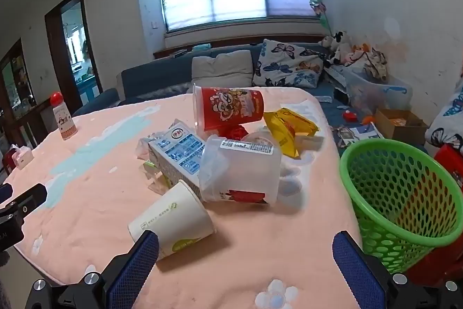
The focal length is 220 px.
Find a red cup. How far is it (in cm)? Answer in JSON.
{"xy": [230, 107], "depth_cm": 33.2}
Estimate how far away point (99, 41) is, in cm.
177.8
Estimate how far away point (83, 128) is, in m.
0.66
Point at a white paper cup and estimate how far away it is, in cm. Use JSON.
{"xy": [173, 219], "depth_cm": 21.1}
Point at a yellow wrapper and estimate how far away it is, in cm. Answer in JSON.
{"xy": [290, 128], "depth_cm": 36.0}
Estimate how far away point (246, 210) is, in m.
0.28
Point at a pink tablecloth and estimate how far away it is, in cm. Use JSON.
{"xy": [230, 260], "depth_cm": 22.4}
